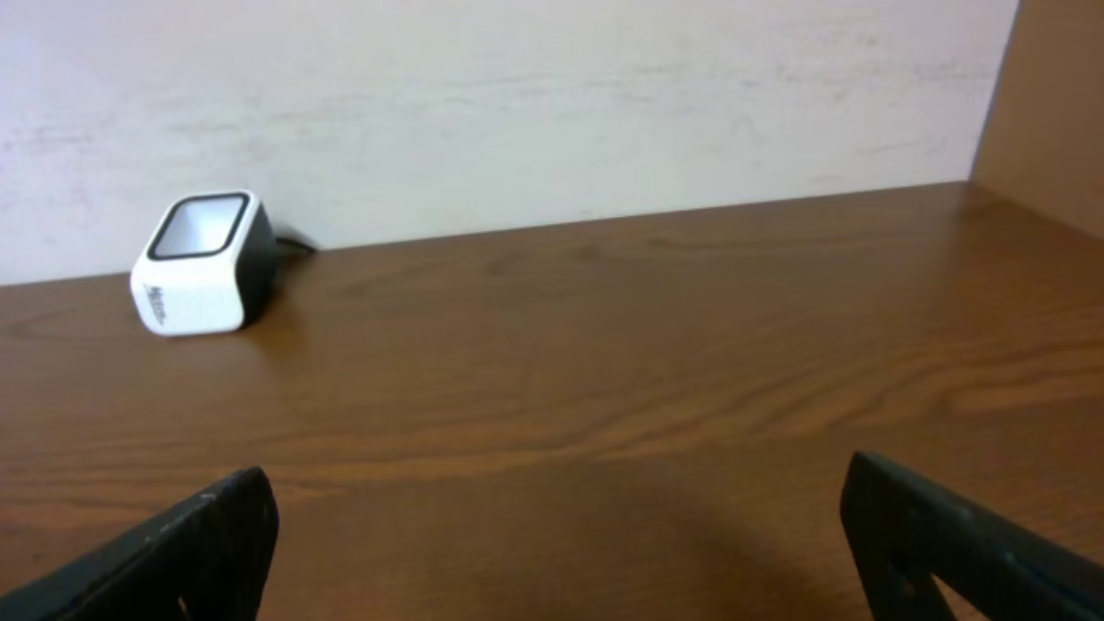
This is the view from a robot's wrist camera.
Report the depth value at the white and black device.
447 mm

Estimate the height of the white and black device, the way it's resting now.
80 mm

